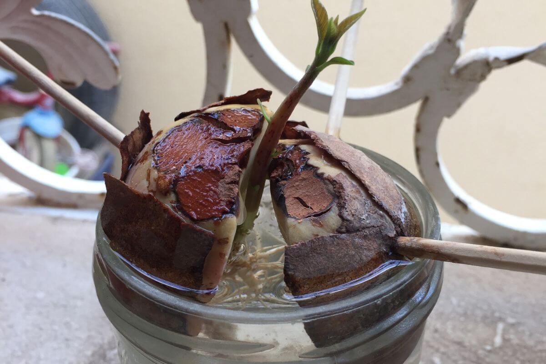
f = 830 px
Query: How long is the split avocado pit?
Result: Estimated 2.4 inches.
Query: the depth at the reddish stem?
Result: Maybe 6.7 inches.
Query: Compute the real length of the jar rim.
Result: Approximately 2.4 inches.
